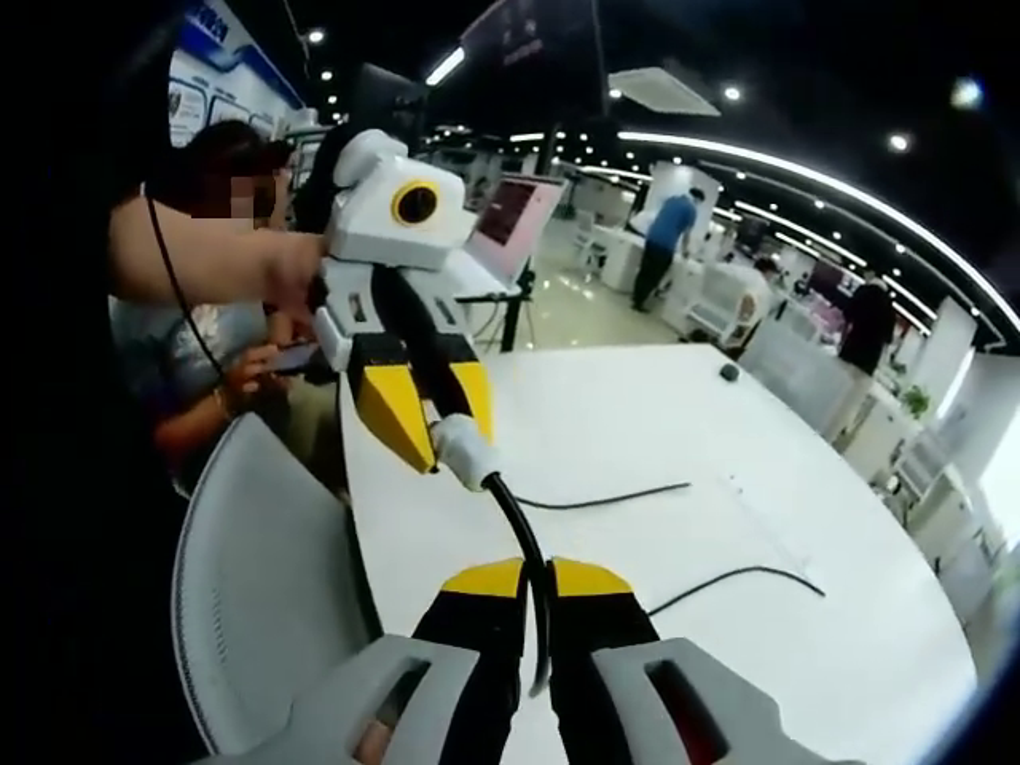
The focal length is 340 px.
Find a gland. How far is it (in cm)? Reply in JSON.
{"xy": [455, 447], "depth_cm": 12.4}
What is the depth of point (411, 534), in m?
0.354
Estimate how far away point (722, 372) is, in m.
0.902
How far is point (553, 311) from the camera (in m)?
3.036
